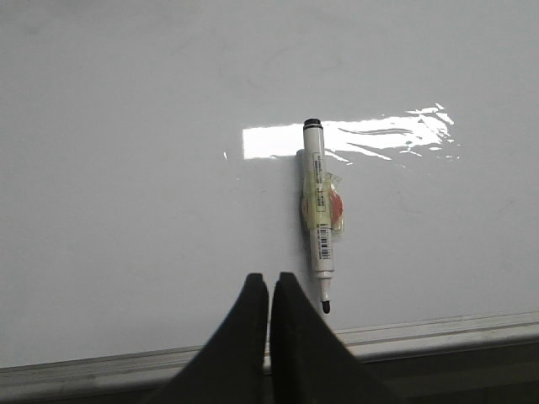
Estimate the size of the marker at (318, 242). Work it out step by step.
True size ≈ 13.6 cm
Edge pixels: (309, 119), (324, 312)
Size in pixels = √((324 − 309)² + (312 − 119)²) = 194 px
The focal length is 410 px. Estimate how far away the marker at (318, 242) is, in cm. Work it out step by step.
Distance from the camera = focal length × true size / size in pixels = 410 × 13.6 / 194 = 28.7 cm
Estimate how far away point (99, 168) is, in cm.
30.7
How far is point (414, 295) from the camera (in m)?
0.298
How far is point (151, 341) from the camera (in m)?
0.270
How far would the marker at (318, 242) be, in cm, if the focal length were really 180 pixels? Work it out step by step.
Distance from the camera = focal length × true size / size in pixels = 180 × 13.6 / 194 = 12.6 cm
